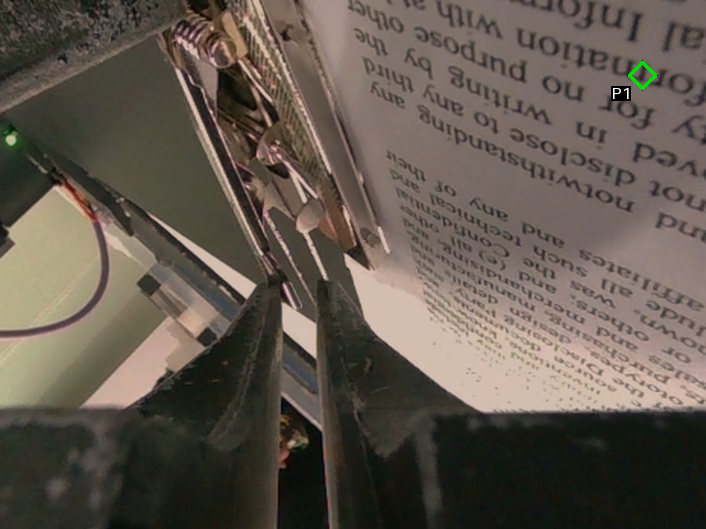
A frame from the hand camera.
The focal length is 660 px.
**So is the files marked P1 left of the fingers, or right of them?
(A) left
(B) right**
(B)

